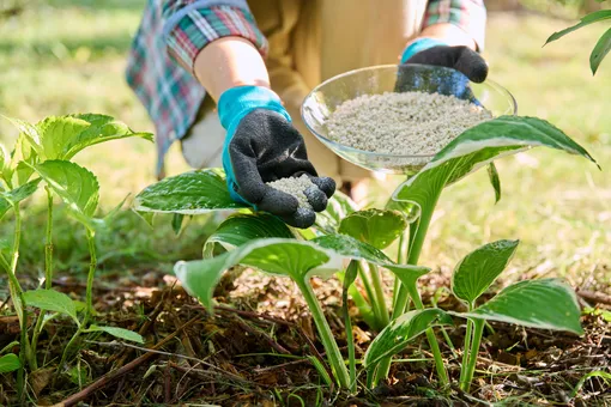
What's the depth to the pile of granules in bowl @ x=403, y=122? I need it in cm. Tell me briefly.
I'd estimate 132 cm.
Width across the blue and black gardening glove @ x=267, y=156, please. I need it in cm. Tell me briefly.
Close to 9 cm.
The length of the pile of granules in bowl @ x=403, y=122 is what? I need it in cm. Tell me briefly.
19 cm, roughly.
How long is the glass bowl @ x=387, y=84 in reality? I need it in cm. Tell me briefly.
close to 25 cm
